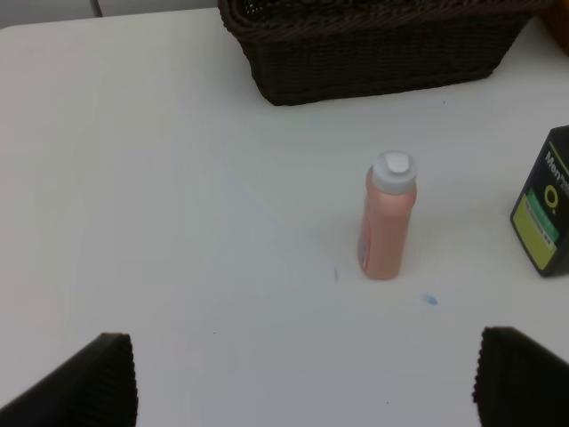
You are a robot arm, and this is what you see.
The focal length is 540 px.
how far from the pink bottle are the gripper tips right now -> 244 millimeters
